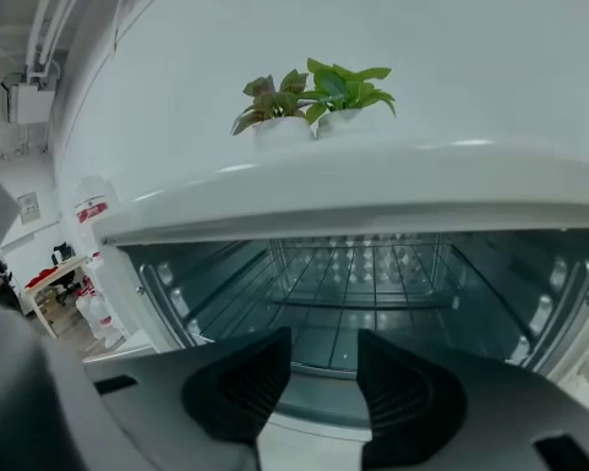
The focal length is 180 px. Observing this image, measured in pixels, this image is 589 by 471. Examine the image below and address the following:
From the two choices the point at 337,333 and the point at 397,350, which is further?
the point at 337,333

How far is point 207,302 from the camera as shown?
0.21 metres

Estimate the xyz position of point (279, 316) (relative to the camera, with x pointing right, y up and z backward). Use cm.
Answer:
(-3.0, -14.9, -32.8)

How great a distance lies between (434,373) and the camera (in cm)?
4.1

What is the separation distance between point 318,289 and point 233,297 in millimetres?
172

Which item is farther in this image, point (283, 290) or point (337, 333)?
point (283, 290)

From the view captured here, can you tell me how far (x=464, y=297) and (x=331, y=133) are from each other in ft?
0.85

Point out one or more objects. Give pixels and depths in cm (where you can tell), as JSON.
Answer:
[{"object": "wire rack", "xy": [356, 278]}, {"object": "toaster oven", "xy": [418, 185], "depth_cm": 3.6}]

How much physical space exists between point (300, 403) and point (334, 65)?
13.67 inches

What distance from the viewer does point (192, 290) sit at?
0.625 feet

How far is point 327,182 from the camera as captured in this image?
4.4 cm

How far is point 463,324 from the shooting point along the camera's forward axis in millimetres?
168

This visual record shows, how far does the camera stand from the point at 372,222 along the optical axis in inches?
1.86

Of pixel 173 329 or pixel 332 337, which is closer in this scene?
pixel 173 329

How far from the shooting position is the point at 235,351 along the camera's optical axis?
0.07 m

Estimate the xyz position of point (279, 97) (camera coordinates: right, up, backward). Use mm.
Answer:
(-16, 117, -137)

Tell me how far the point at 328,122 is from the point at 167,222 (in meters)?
0.14

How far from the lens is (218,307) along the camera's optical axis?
0.22 metres
